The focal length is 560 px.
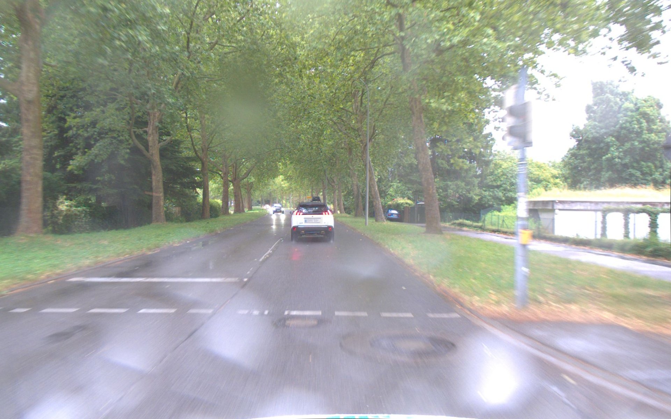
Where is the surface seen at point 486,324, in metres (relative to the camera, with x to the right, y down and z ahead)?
(1.88, 1.46, 7.31)

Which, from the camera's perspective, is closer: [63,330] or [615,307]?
[63,330]

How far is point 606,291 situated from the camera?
856 cm

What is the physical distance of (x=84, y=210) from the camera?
34626 millimetres

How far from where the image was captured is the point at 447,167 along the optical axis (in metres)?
54.8

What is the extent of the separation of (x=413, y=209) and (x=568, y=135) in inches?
828

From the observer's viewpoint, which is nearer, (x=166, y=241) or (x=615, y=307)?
(x=615, y=307)

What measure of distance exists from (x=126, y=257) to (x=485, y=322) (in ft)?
35.6

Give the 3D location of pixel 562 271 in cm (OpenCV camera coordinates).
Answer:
(444, 125, 1133)

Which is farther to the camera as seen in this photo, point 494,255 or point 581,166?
point 581,166

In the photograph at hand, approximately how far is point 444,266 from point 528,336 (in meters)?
5.46

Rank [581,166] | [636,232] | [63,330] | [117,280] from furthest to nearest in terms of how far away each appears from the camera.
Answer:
[581,166] > [636,232] > [117,280] > [63,330]

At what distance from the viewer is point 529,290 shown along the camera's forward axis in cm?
796

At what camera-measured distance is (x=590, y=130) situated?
60.3m

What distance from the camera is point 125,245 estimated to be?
16.9 meters

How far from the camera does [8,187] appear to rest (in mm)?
28056

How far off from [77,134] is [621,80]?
31895 mm

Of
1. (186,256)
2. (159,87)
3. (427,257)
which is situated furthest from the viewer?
(159,87)

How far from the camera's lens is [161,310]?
8034mm

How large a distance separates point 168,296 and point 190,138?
4917 cm

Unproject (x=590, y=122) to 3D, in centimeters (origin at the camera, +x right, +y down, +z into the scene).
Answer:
(2639, -847, 5975)

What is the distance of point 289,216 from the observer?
72.6 feet

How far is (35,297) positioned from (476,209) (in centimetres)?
4697
